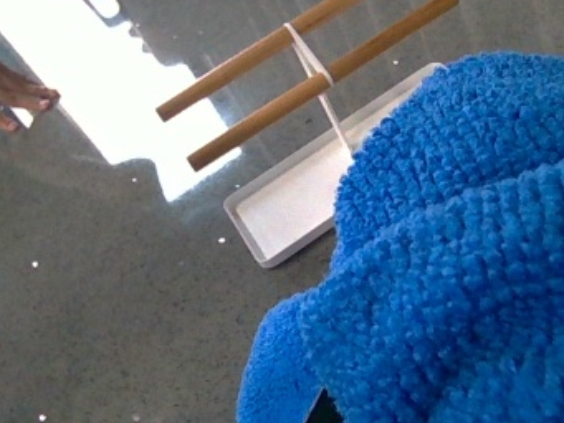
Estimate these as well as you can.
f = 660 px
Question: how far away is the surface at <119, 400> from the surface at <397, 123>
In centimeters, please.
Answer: Around 47.7cm.

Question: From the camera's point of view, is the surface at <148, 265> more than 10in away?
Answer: Yes.

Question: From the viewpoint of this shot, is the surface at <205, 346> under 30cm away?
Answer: No.

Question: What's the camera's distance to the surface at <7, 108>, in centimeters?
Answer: Around 103.4cm.

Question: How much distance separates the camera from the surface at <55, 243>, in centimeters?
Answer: 72.2cm from the camera.

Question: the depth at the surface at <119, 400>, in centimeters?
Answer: Somewhere near 51.2cm.

